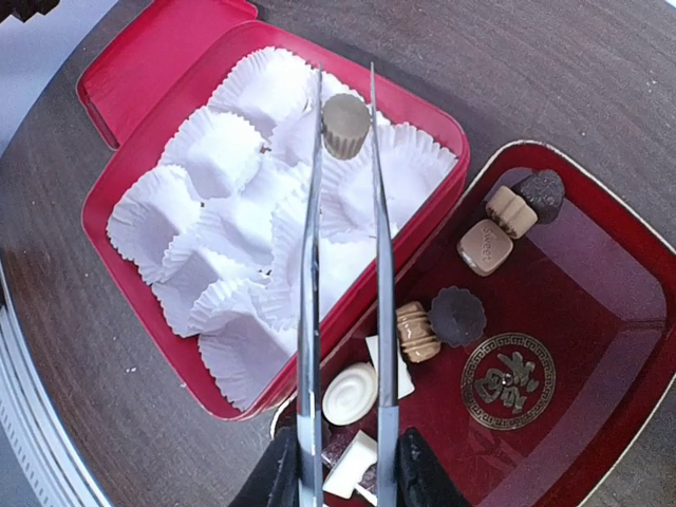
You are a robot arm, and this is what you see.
**Question:** Range to point (250, 248)? Roughly is fine.
**Answer:** ~8 in

**Question:** Tell me the distance between the camera and point (452, 321). Roughly is fine.
**Answer:** ~7 in

**Question:** Can you tell me whether point (153, 390) or point (261, 476) is closer to the camera?
**Answer:** point (261, 476)

